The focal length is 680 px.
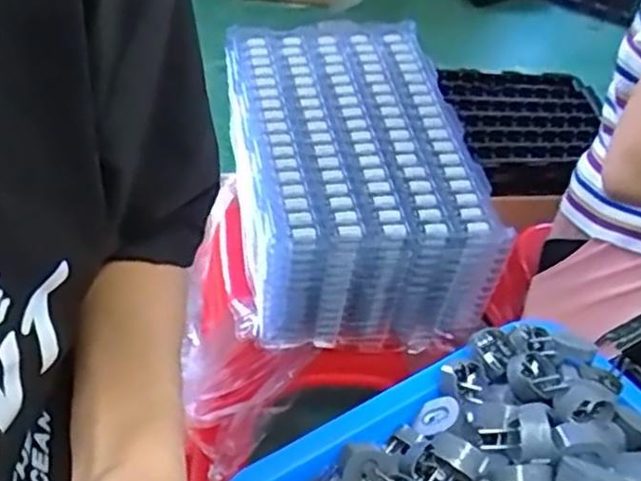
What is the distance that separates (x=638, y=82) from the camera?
741 mm

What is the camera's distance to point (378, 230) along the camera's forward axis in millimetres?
655

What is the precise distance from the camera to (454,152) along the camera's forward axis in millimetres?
755

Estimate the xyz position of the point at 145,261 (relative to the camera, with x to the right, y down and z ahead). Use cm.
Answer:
(-9.1, 1.1, 34.8)

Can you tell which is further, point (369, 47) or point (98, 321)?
point (369, 47)

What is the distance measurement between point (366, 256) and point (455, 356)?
26.4 centimetres

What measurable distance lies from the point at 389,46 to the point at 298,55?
117mm

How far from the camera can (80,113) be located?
244mm

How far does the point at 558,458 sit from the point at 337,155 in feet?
1.51

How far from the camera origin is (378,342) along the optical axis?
0.77m

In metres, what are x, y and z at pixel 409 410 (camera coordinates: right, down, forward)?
(0.051, 0.098, 0.386)

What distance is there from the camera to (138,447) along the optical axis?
24.3cm

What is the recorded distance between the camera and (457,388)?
1.258ft

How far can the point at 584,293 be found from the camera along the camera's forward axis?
0.85 metres

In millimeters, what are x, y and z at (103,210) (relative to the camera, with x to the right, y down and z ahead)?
(-91, -12, 283)

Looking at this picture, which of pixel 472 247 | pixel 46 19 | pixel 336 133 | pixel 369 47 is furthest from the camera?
pixel 369 47

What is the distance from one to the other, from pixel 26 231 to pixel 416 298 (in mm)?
536

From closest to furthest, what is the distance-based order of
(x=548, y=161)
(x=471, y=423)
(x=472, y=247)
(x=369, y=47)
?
(x=471, y=423) < (x=472, y=247) < (x=369, y=47) < (x=548, y=161)

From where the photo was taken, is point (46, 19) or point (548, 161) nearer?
point (46, 19)

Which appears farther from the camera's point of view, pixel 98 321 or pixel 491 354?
pixel 491 354

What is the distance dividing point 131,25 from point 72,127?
49 millimetres

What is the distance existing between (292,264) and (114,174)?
1.233 feet

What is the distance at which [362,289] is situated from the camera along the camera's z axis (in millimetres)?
686
